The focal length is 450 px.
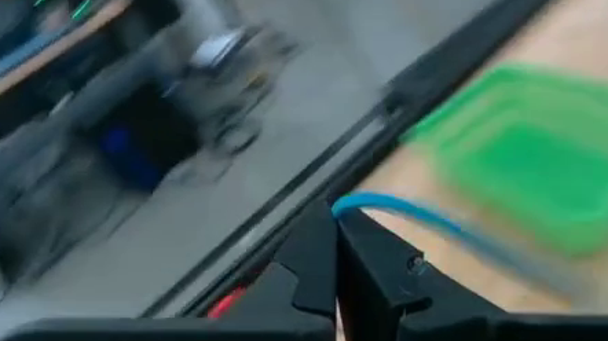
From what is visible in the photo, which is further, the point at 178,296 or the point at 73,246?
the point at 73,246

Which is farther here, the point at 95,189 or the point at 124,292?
the point at 95,189

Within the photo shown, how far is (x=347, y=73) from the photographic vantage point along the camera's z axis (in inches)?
101.21

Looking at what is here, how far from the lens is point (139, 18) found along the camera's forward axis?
2549 millimetres

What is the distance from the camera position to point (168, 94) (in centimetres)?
256.8

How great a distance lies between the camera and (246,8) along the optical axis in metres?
4.027

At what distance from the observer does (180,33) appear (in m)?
3.406

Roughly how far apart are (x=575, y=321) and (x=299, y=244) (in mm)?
51

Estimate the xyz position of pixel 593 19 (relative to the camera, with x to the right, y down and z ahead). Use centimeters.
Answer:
(31.2, -16.3, 48.1)

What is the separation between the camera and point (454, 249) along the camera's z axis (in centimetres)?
34.3

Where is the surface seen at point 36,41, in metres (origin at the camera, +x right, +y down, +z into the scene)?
(-1.430, -0.687, 2.288)

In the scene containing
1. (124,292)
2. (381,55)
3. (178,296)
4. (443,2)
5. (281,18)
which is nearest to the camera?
(178,296)

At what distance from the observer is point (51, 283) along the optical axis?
2180 mm

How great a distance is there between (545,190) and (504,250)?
6.3 centimetres

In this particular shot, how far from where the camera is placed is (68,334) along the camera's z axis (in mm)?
35

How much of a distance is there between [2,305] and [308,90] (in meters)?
1.979

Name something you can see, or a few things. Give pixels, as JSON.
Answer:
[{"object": "blue rubber band", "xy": [422, 220]}]

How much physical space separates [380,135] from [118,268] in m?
1.912
